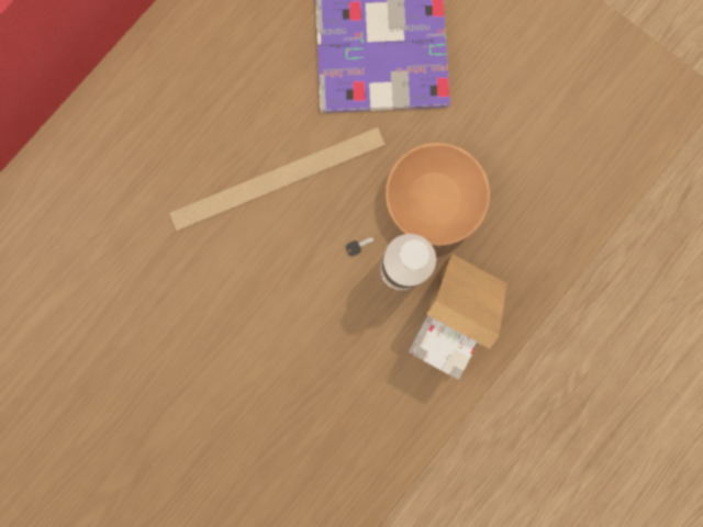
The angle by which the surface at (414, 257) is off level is 0°.
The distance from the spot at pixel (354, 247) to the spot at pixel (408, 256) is 6.6 inches.
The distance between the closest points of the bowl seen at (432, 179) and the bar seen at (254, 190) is 1.6 inches.
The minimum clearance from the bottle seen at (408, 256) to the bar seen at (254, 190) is 5.1 inches.
